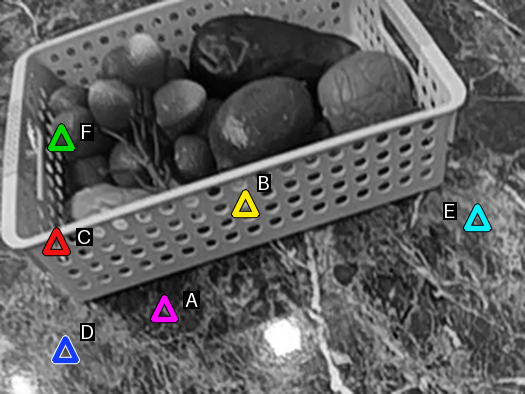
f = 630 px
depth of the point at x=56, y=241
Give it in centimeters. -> 36.5
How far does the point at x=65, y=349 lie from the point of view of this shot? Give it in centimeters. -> 40.3
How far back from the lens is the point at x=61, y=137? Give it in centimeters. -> 44.0
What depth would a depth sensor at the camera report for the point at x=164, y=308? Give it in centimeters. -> 40.8
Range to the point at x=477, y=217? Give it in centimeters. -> 40.4
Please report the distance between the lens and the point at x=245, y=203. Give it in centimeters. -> 38.2
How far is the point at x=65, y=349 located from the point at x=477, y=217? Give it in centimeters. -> 29.0
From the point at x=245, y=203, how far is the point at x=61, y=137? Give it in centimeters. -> 15.4
